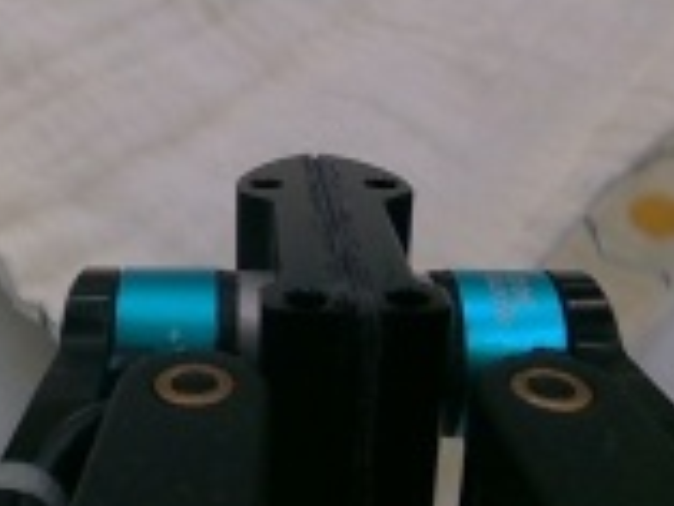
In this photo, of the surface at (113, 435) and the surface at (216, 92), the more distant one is the surface at (216, 92).
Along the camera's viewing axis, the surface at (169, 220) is 15.1cm out.
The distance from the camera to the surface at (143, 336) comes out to 8.3cm.
